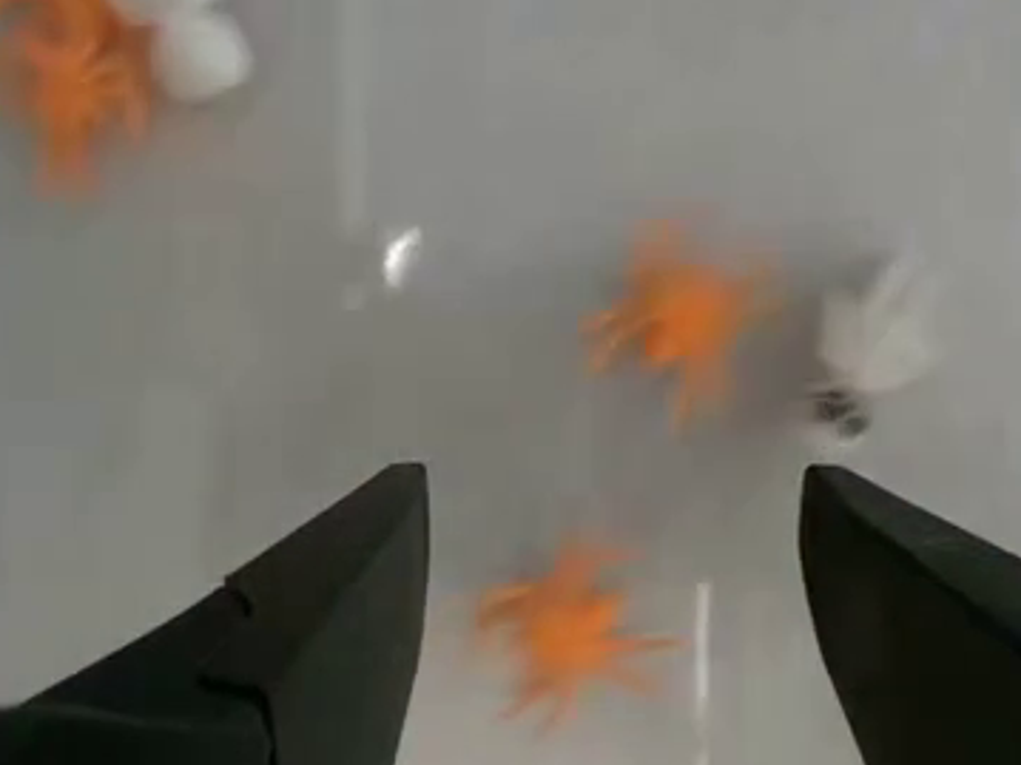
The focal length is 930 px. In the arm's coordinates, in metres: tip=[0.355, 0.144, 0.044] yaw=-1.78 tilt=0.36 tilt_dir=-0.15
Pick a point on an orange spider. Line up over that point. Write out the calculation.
Orange spider: at (558, 612)
Where the gripper would land: (617, 472)
Error right in the picture ≈ -0.010 m
Error up in the picture ≈ -0.024 m
Picture right, in the arm's axes = (cos(yaw), sin(yaw)) = (cos(-1.78), sin(-1.78)) = (-0.208, -0.978)
Picture up, in the arm's axes = (-sin(yaw), cos(yaw)) = (0.978, -0.208)
Move = error right × picture right + error up × picture up = -0.010 × (-0.208, -0.978) + (-0.024) × (0.978, -0.208) = (-0.021, 0.015) m
Goal = tip + move = (0.355, 0.144) + (-0.021, 0.015) = (0.334, 0.159) m
Distance to move = √((-0.021)² + 0.015²) = 0.026 m
Already lined up (within 0.02 m)? 0.026 ≥ 0.02, so no
